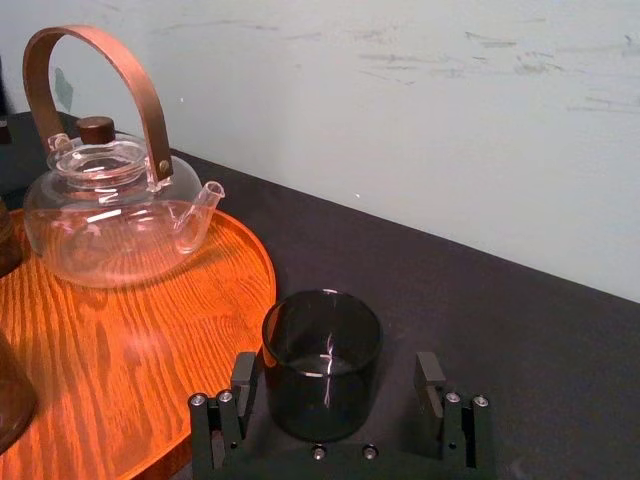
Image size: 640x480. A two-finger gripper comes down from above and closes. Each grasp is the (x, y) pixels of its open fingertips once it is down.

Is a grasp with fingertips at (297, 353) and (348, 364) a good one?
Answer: No

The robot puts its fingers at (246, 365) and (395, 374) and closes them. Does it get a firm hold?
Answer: Yes

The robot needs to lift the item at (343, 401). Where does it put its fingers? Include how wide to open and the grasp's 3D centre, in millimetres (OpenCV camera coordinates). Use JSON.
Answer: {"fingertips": [[247, 360], [395, 368]], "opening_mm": 86, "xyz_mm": [-1, 69, 229]}

